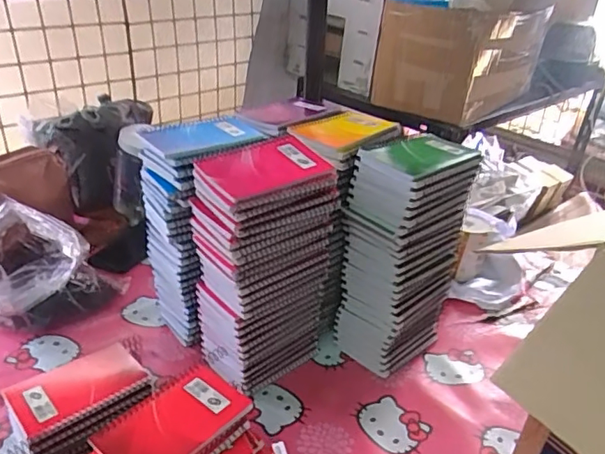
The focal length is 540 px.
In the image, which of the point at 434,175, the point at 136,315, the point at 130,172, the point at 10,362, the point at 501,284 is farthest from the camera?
the point at 130,172

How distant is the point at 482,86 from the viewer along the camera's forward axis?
1.132 meters

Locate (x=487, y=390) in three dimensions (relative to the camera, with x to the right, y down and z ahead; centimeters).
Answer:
(24.2, 21.4, 69.1)

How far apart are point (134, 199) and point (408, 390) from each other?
0.626 meters

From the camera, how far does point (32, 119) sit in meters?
0.972

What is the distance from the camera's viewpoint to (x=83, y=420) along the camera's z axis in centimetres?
53.7

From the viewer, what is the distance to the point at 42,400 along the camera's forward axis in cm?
54.2

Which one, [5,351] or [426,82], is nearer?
[5,351]

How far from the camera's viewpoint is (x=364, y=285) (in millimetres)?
684

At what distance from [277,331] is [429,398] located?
0.708ft

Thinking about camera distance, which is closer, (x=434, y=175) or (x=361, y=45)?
(x=434, y=175)

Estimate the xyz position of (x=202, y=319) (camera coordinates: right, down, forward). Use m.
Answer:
(-0.127, 0.118, 0.673)

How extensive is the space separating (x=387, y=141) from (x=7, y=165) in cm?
58.9

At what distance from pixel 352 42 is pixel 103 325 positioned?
869 millimetres

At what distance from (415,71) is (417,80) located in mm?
21

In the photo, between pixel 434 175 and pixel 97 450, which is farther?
pixel 434 175

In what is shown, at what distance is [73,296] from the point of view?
74.0cm

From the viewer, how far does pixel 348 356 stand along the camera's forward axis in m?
0.729

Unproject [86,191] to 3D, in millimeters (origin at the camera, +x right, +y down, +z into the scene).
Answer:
(-423, -68, 1051)

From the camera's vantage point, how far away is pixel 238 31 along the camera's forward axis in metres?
1.282

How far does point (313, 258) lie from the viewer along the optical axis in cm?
64.0

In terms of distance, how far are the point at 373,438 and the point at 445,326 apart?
0.247m

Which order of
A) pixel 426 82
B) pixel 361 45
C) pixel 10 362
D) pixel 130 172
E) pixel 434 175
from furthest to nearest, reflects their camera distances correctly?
pixel 361 45
pixel 426 82
pixel 130 172
pixel 10 362
pixel 434 175
